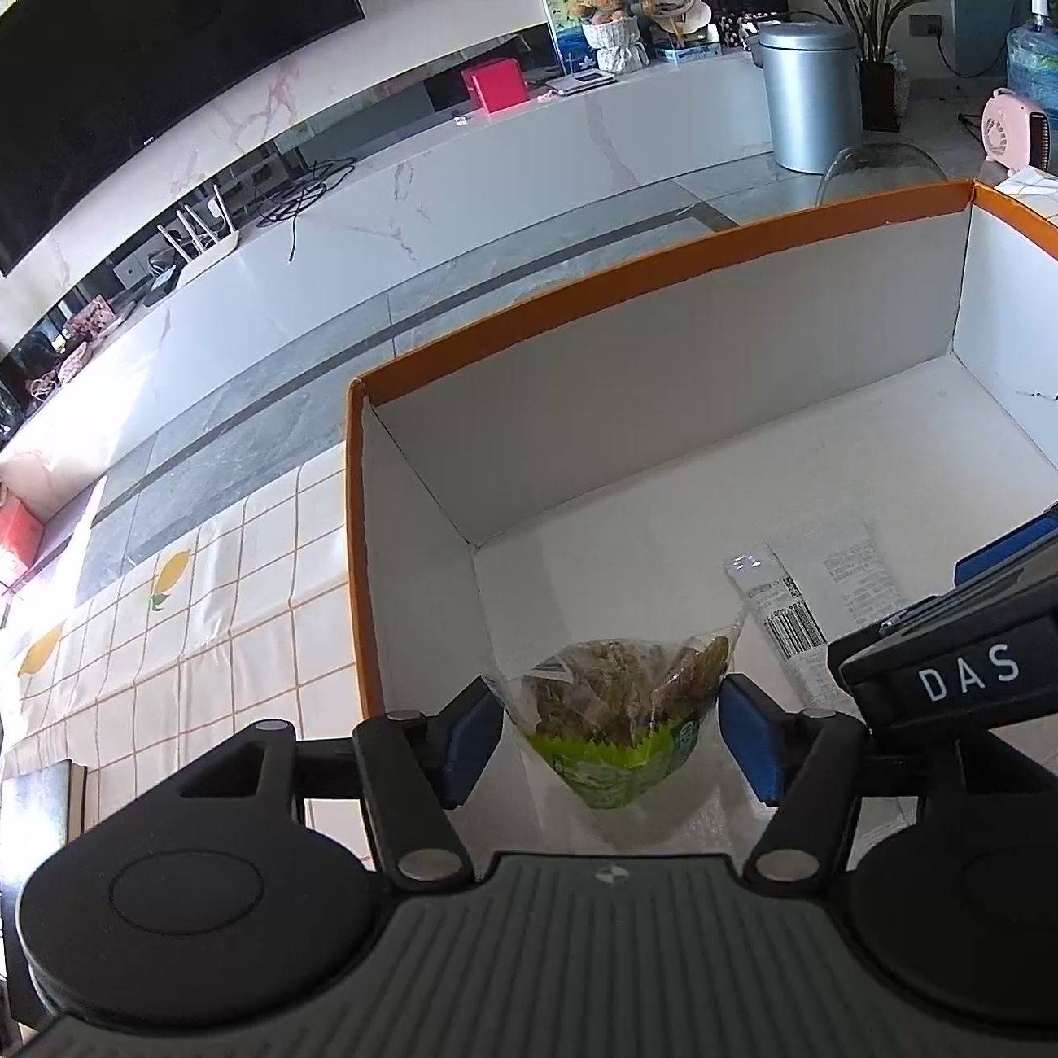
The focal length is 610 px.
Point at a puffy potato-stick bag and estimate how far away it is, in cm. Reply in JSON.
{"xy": [615, 714], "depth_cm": 13.4}
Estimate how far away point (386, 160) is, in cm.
118.3
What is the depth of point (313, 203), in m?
1.136
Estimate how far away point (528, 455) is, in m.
0.266
